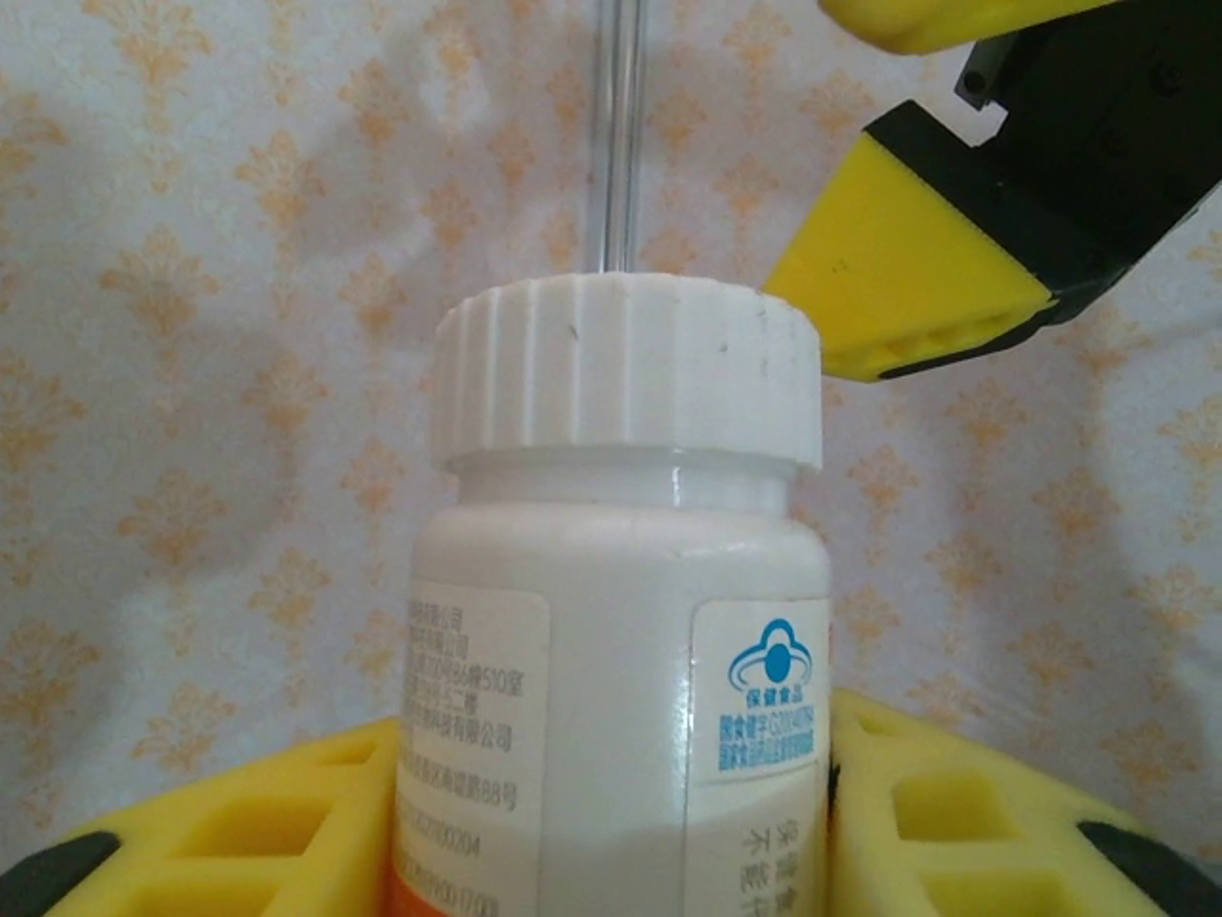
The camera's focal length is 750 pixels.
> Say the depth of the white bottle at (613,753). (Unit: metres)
Roughly 0.058 metres.
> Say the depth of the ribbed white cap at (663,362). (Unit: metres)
Roughly 0.062 metres.
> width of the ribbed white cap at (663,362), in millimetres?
I'd estimate 14 millimetres.
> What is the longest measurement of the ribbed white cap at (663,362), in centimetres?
About 3.7 centimetres.
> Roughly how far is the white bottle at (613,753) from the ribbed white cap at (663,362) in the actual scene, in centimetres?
Roughly 3.1 centimetres.
